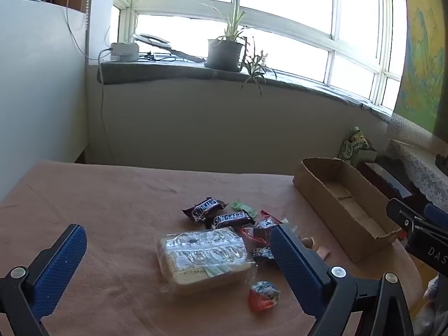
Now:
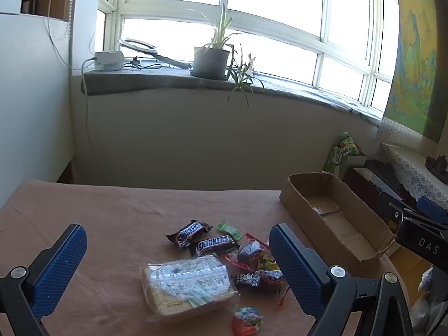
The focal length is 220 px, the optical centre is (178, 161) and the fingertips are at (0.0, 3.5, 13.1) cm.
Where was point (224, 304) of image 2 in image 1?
[241, 276]
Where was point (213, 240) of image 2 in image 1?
[229, 216]
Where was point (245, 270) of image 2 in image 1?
[261, 244]
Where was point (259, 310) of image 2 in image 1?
[276, 284]
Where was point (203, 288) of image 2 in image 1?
[220, 257]
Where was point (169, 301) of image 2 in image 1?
[185, 268]
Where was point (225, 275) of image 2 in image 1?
[241, 246]
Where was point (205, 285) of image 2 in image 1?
[222, 254]
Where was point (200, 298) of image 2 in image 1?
[216, 267]
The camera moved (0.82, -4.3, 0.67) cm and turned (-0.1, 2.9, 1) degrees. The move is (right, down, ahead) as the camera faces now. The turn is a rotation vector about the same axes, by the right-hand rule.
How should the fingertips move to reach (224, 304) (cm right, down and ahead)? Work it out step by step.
Same point in image 1: (241, 276)
Lens distortion: too large to triangulate
Estimated depth ≈ 23.1 cm
Right of the camera ≈ 5.8 cm
Down from the camera ≈ 18.1 cm
Offset = (right, down, depth) - fingertips = (5.8, 18.1, 23.1) - (0.0, 3.5, 13.1) = (5.8, 14.6, 10.0) cm
Would the fingertips close on that exact spot? no
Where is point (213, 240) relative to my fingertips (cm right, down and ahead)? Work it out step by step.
Same point in image 1: (229, 216)
Lens distortion: too large to triangulate
Estimated depth ≈ 33.3 cm
Right of the camera ≈ 5.6 cm
Down from the camera ≈ 12.7 cm
Offset = (right, down, depth) - fingertips = (5.6, 12.7, 33.3) - (0.0, 3.5, 13.1) = (5.6, 9.2, 20.2) cm
Would the fingertips close on that exact spot? no
